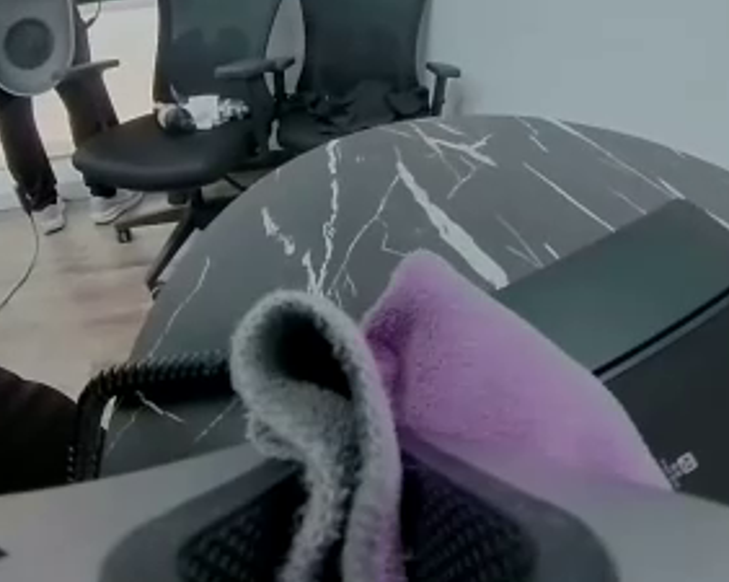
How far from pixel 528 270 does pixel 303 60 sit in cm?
138.3

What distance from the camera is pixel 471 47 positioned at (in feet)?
3.67

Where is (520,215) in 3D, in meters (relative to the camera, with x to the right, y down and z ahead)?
(0.131, -0.061, 0.308)

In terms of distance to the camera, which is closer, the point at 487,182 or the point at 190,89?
the point at 487,182

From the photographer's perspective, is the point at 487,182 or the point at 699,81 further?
the point at 699,81

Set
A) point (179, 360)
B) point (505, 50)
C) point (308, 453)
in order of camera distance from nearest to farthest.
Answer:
point (308, 453) → point (179, 360) → point (505, 50)

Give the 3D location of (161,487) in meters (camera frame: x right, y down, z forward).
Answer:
(-0.041, 0.041, 0.072)

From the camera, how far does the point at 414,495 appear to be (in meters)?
0.09

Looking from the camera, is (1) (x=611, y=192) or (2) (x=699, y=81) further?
(2) (x=699, y=81)

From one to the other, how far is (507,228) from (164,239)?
137.5 cm

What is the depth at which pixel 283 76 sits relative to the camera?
43.98 inches

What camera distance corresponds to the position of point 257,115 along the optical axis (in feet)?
3.44

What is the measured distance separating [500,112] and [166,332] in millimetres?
1161

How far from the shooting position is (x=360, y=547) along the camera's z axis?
0.265 feet

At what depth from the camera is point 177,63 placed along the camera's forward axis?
3.673 ft

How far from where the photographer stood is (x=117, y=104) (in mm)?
1503

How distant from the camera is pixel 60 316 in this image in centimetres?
106.2

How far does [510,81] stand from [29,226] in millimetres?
1955

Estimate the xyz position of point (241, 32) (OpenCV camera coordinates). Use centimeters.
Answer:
(-39.9, -82.1, 105.5)

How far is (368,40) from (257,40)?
0.44 m

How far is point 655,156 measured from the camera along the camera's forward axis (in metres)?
0.45

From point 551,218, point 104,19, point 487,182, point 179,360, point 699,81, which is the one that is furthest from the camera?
point 104,19

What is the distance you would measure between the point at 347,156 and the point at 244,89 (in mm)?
981
